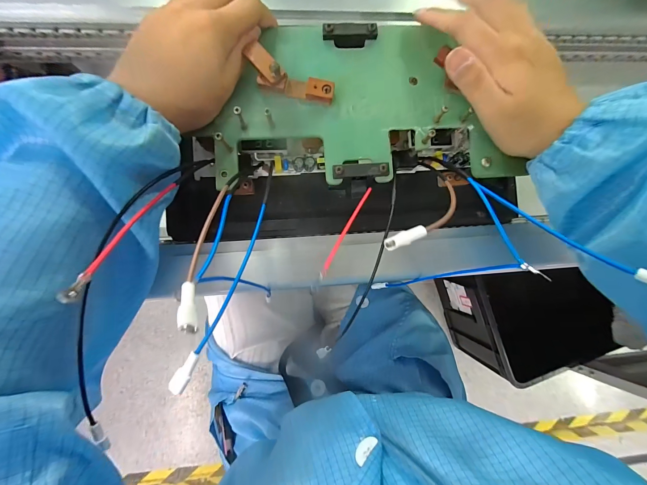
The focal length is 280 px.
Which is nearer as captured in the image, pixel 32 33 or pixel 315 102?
pixel 315 102

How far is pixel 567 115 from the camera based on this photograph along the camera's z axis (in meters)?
0.194

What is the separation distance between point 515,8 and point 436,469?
12.62 inches

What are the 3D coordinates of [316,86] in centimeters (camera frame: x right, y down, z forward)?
(-0.6, -12.2, 21.5)

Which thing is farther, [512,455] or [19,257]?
[512,455]

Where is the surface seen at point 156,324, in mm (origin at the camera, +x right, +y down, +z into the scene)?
(-586, 289, 966)

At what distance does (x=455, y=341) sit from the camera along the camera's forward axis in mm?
1064

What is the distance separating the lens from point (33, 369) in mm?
152

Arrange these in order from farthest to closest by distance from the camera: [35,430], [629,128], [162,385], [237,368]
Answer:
[162,385]
[237,368]
[629,128]
[35,430]

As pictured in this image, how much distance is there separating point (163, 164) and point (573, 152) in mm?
277

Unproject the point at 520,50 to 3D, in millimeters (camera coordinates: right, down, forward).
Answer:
(138, -135, 193)

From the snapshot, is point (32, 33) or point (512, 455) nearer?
point (512, 455)

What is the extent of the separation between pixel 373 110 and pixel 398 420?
0.252 m

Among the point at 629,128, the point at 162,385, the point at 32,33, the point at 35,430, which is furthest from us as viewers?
the point at 162,385

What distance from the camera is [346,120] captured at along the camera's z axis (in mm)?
225

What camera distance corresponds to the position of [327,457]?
0.198m

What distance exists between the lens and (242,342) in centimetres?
39.3

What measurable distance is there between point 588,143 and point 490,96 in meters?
0.069

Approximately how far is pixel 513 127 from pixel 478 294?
69.9cm

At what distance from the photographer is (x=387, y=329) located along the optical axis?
416mm

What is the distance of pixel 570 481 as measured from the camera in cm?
15.5

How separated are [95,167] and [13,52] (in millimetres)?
273

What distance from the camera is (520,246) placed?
0.433 meters
